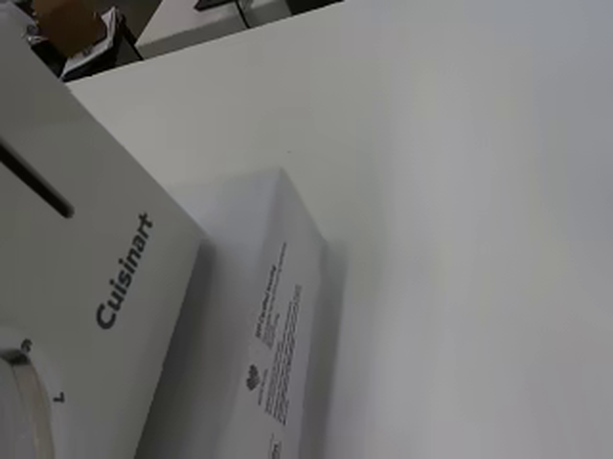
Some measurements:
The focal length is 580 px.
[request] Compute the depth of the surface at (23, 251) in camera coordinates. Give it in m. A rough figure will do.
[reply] 0.15 metres
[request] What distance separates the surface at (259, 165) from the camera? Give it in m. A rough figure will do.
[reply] 0.35 metres
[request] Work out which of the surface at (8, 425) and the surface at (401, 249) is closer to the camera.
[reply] the surface at (8, 425)
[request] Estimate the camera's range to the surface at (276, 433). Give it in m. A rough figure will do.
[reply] 0.20 metres
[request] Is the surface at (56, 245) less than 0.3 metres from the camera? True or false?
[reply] true
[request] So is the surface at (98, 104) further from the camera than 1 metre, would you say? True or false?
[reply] false
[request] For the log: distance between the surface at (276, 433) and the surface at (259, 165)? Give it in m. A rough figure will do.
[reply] 0.19 metres
